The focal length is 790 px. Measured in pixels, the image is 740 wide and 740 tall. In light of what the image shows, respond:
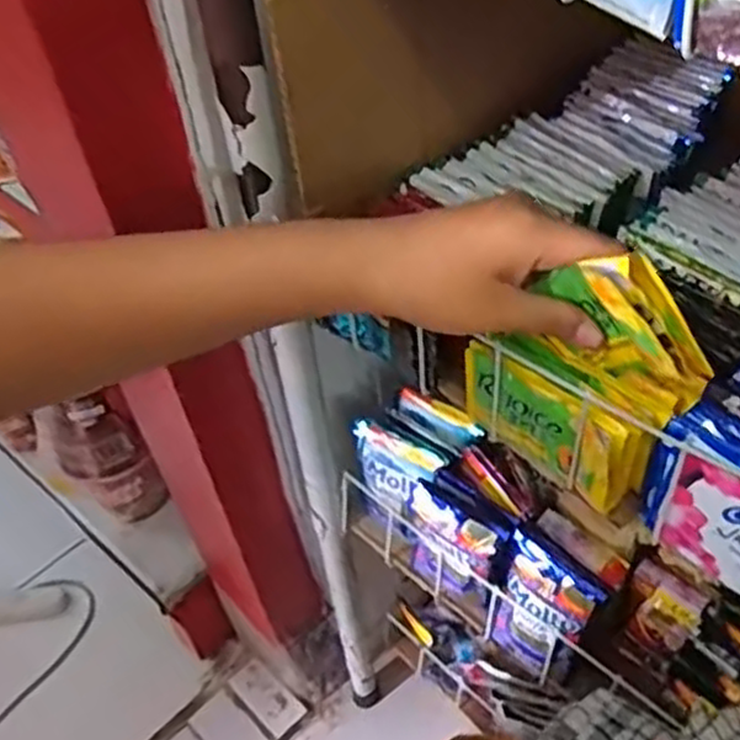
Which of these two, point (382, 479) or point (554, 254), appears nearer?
point (554, 254)

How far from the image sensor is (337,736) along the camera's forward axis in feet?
3.10

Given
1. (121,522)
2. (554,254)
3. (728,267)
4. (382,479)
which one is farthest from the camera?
(121,522)

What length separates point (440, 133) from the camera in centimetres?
51.9

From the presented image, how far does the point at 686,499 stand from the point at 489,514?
9.18 inches

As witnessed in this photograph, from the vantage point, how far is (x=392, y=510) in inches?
25.07

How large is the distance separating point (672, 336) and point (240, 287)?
0.19 meters

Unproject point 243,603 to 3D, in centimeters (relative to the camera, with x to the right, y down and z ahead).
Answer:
(-13.1, 25.2, 92.0)

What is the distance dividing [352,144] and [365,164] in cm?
2.0

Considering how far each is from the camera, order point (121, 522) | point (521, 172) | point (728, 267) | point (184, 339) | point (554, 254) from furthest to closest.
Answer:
point (121, 522)
point (521, 172)
point (728, 267)
point (184, 339)
point (554, 254)

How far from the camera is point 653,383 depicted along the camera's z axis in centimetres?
37.1

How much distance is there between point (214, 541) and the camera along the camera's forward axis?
94.8cm

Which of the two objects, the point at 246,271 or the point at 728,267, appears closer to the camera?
the point at 246,271

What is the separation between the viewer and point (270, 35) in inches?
14.82

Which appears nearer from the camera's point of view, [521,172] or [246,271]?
[246,271]

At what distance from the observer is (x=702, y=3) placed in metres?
0.23

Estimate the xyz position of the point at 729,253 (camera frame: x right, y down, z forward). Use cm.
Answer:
(21.3, -6.9, 43.7)

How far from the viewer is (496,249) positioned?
33.6 cm

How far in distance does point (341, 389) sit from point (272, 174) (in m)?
0.27

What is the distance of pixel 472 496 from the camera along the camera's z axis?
1.896 feet

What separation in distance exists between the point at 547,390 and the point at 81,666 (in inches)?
33.90

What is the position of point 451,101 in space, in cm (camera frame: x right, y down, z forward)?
(5.3, -17.6, 50.4)

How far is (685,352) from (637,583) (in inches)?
12.13
